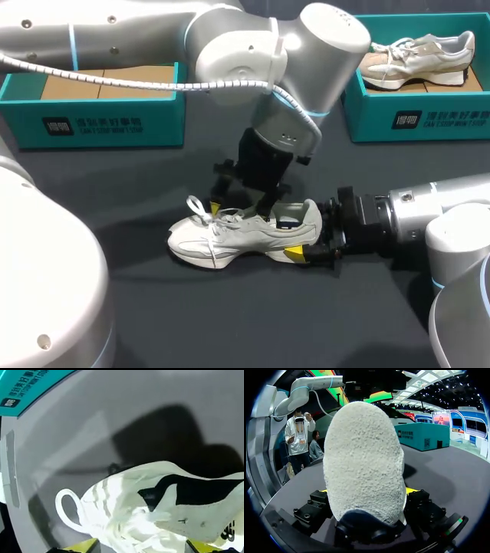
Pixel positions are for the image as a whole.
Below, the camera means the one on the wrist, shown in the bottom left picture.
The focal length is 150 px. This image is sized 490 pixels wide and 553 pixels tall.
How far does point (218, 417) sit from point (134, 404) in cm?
11.4

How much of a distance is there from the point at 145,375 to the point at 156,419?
0.07m

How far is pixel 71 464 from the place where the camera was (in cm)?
27.8

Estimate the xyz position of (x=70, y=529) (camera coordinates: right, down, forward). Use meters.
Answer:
(-0.120, 0.143, 0.300)

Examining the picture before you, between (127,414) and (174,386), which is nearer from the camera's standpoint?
(174,386)

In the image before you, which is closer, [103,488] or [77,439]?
[103,488]

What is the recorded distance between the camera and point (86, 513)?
7.32 inches

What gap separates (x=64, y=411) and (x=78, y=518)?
21.5 centimetres

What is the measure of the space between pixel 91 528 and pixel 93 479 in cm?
8.8

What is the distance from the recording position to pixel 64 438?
28.7 centimetres

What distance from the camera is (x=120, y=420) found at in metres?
0.22

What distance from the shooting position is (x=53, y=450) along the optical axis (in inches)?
12.11

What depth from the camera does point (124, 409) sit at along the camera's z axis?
0.711ft

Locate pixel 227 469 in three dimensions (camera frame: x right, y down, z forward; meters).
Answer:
(0.123, 0.005, 0.150)

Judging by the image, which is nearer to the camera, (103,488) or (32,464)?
(103,488)

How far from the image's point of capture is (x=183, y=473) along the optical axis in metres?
0.17

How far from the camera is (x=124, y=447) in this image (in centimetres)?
21.9
